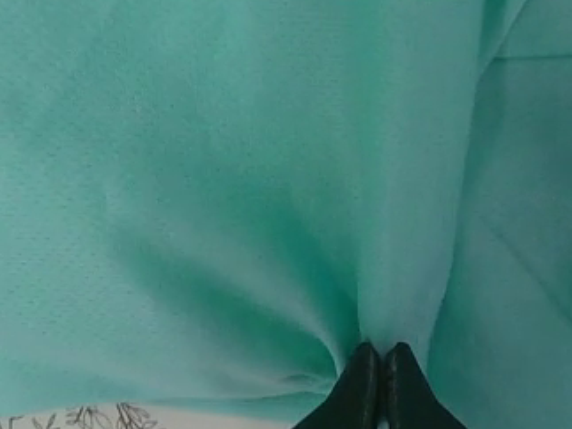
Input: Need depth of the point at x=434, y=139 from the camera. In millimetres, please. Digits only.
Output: 135
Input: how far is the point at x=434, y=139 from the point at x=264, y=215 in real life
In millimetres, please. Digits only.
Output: 40
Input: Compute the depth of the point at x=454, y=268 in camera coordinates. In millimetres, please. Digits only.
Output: 147
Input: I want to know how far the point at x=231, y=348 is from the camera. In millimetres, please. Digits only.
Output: 159
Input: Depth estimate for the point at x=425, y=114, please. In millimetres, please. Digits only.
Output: 134
